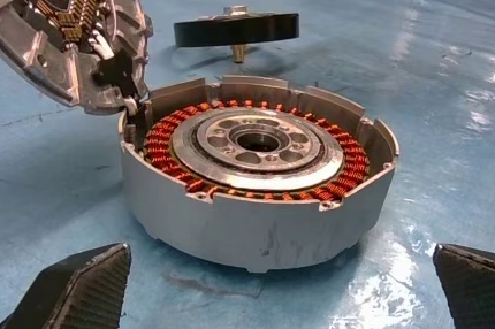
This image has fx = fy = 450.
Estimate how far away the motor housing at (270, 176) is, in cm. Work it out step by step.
True span ≈ 8.4 cm
Opposite edges: (121, 142), (383, 202)
Span in the image = √((383 - 121)² + (202 - 142)²) = 269 px
Depth = focal length · true span / span in the image = 450 · 8.4 / 269 = 14.1 cm
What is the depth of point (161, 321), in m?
0.125
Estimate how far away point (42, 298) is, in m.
0.071
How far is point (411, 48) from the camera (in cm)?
38.1
